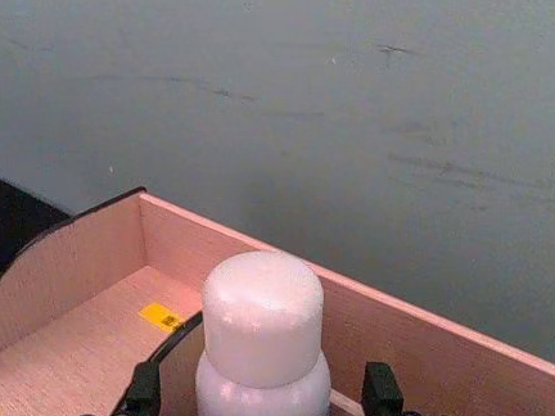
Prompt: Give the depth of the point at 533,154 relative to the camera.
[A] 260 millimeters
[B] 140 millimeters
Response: [A]

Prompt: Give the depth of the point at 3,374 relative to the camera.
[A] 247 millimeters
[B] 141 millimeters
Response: [A]

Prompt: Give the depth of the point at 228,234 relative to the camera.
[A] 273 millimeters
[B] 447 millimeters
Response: [A]

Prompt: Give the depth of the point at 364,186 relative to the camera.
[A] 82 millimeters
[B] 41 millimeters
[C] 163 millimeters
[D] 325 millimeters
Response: [D]

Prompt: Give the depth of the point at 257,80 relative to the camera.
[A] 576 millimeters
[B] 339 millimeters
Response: [B]

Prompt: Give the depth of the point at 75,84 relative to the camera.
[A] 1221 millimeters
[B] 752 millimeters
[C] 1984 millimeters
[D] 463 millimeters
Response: [D]

